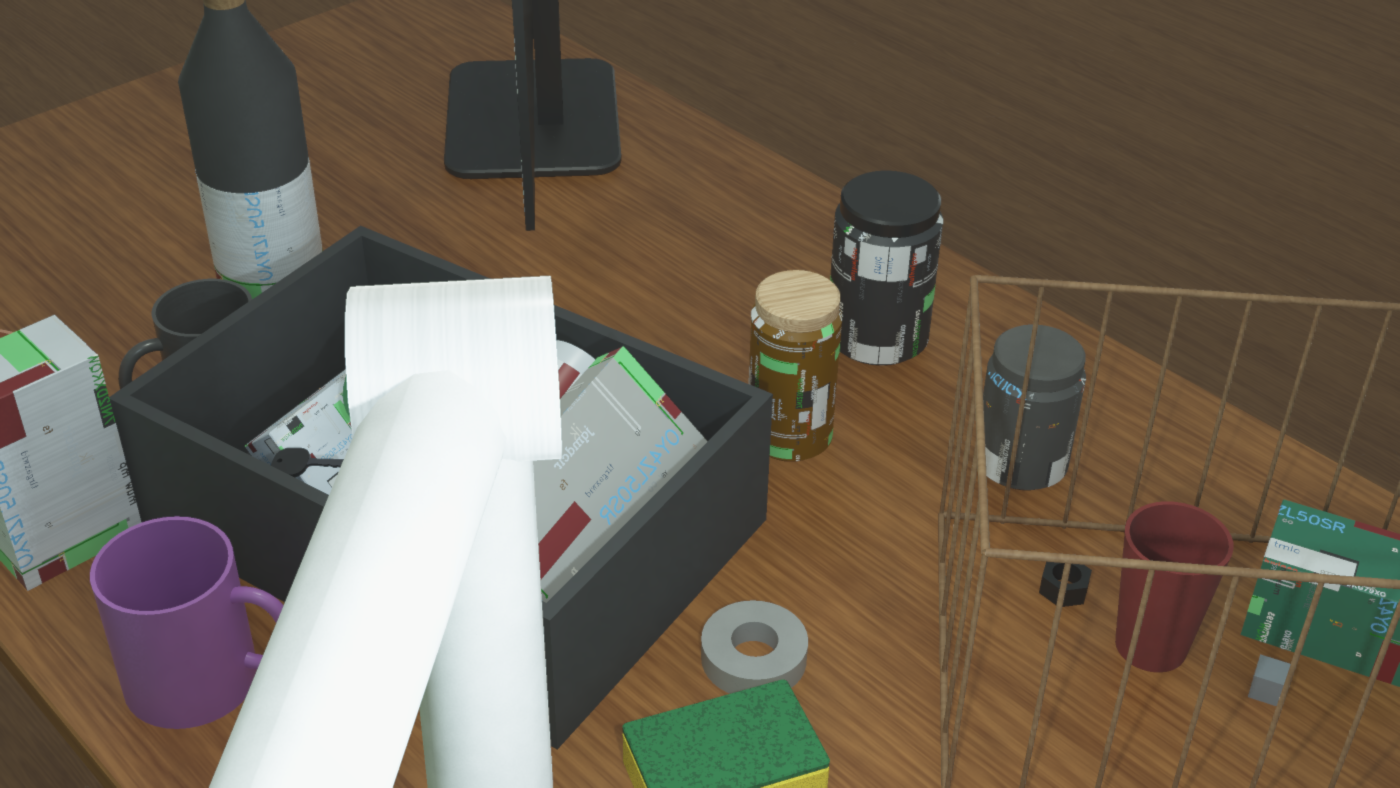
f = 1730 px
**Tell me the distance from the viewpoint to the mug located at (187,641). I need it in m.**
1.081 metres.

**What's the z-distance of the nut located at (1073,589) from the camera? I need it in m.**
1.212 metres.

**Distance of the cup located at (1169,590) from the lens? I need it in m.**
1.116 metres.

**Can you tell me whether the spot at pixel (1165,782) or the spot at pixel (648,330) is closer to the camera?**
The spot at pixel (1165,782).

**What's the distance to the spot at pixel (168,449) from the camera position? I need it in m.**
1.190 metres.

**what is distance of the spot at pixel (270,72) to the camera
I need it in m.**
1.301 metres.

